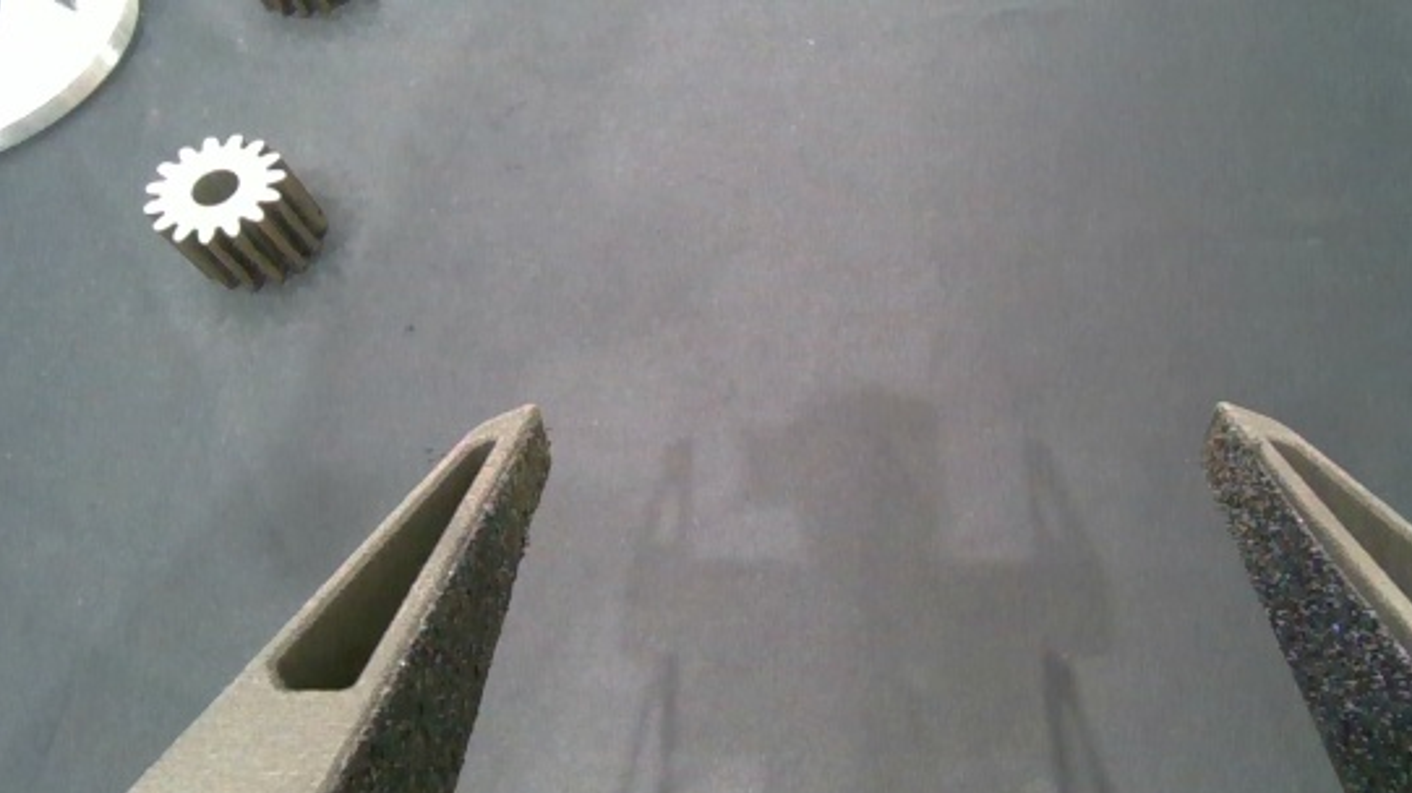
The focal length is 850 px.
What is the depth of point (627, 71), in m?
0.31
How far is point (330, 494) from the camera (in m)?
0.25
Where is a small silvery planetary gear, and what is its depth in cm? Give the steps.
Position in the image: (230, 207)
Edges: (185, 254), (290, 172)
Span in pixels = sqrt((290 - 185)^2 + (254 - 172)^2) = 133 px
Actual span: about 4.0 cm
Distance from the camera = focal length * actual span / span in pixels = 850 * 4.0 / 133 = 25.6 cm
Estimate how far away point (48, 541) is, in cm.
24.4
